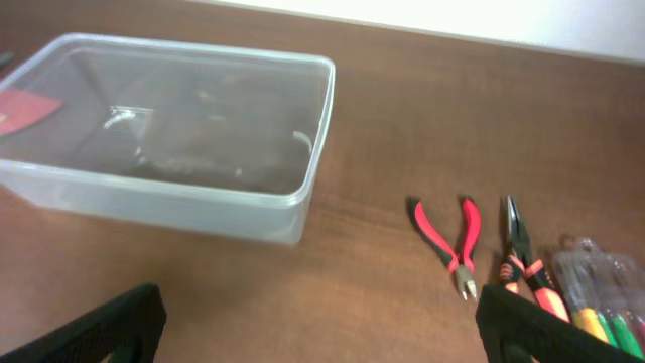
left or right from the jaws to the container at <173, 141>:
left
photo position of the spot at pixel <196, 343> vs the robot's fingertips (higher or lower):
lower
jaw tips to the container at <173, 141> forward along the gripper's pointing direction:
0.321 m
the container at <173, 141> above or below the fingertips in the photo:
above
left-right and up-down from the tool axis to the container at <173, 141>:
left: 0.186 m / down: 0.055 m
